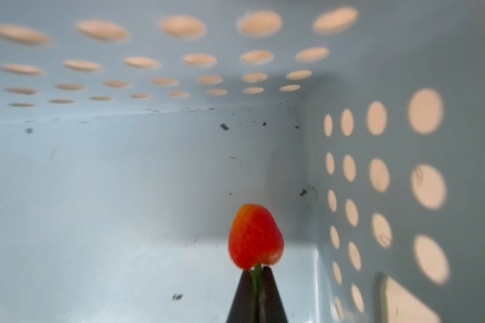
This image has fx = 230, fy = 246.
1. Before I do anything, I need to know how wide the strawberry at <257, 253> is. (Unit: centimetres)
2.2 centimetres.
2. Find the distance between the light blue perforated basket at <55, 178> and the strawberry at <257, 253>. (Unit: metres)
0.104 metres.
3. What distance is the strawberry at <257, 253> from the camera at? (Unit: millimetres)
94 millimetres.
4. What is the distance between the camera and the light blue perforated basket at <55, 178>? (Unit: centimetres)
11.1 centimetres.
